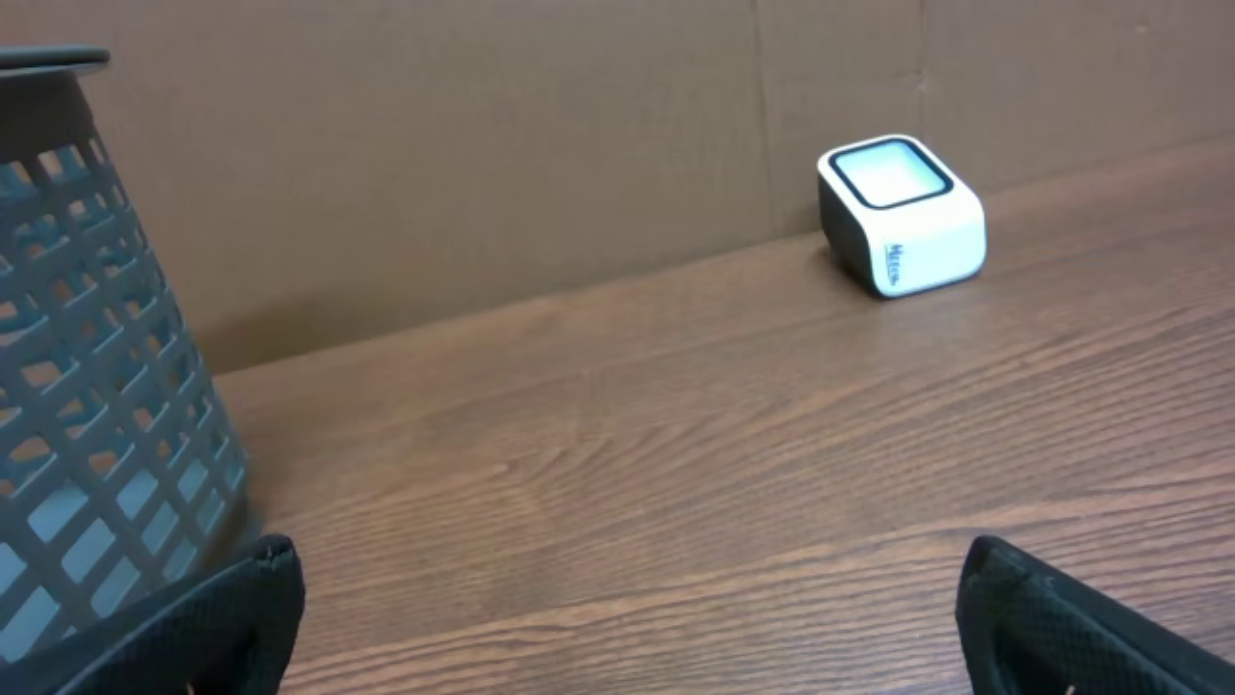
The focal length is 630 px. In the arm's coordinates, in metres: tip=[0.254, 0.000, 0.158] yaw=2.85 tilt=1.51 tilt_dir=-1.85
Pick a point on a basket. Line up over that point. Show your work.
Basket: at (97, 367)
Going straight down, the gripper lands: below the picture
Gap right in the picture ≈ -0.244 m
Gap up in the picture ≈ 0.171 m
Picture right, in the arm's axes = (cos(yaw), sin(yaw)) = (cos(2.85), sin(2.85)) = (-0.958, 0.287)
Picture up, in the arm's axes = (-sin(yaw), cos(yaw)) = (-0.287, -0.958)
Move = gap right × picture right + gap up × picture up = -0.244 × (-0.958, 0.287) + 0.171 × (-0.287, -0.958) = (0.185, -0.234) m
Goal = tip + move = (0.254, 0.000) + (0.185, -0.234) = (0.439, -0.234) m
Distance to move = √(0.185² + (-0.234)²) = 0.298 m
Already lined up (within 0.02 m)? 0.298 ≥ 0.02, so no
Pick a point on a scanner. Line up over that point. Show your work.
Scanner: at (902, 215)
Going straight down, the gripper lands: below the picture
Gap right in the picture ≈ 0.185 m
Gap up in the picture ≈ 0.371 m
Picture right, in the arm's axes = (cos(yaw), sin(yaw)) = (cos(2.85), sin(2.85)) = (-0.958, 0.287)
Picture up, in the arm's axes = (-sin(yaw), cos(yaw)) = (-0.287, -0.958)
Move = gap right × picture right + gap up × picture up = 0.185 × (-0.958, 0.287) + 0.371 × (-0.287, -0.958) = (-0.284, -0.302) m
Goal = tip + move = (0.254, 0.000) + (-0.284, -0.302) = (-0.030, -0.302) m
Distance to move = √((-0.284)² + (-0.302)²) = 0.415 m
Already lined up (within 0.02 m)? 0.415 ≥ 0.02, so no
